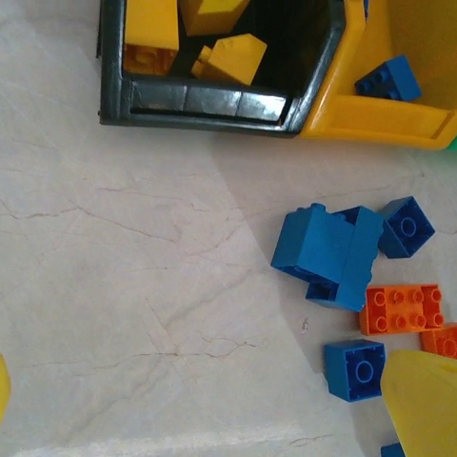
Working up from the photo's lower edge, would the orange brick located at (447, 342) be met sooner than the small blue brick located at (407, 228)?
yes

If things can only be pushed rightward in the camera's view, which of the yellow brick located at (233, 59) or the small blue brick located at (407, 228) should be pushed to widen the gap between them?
the small blue brick

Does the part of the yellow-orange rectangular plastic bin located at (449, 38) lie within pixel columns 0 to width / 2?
no

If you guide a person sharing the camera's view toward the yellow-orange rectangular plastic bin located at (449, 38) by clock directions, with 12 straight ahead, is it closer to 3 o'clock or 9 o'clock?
3 o'clock

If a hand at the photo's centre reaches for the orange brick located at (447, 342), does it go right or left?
right

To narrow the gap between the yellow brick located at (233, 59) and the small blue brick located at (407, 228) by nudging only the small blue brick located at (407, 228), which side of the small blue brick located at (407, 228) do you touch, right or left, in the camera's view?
right

